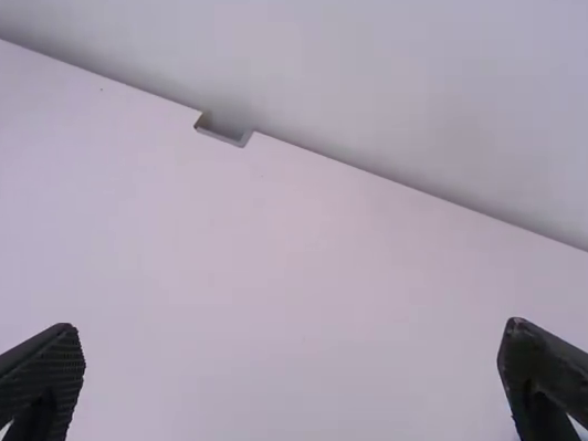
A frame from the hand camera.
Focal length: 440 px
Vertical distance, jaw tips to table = 10.9 in.
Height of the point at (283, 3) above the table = 6.1 in.
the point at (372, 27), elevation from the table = 6.3 in.
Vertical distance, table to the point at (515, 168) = 2.4 in.
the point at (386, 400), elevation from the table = 0.0 in.
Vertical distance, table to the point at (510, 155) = 3.0 in.
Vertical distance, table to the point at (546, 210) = 0.9 in.
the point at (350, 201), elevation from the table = 0.0 in.
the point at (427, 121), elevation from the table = 3.2 in.
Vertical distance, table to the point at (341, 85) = 3.4 in.
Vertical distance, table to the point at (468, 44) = 6.8 in.
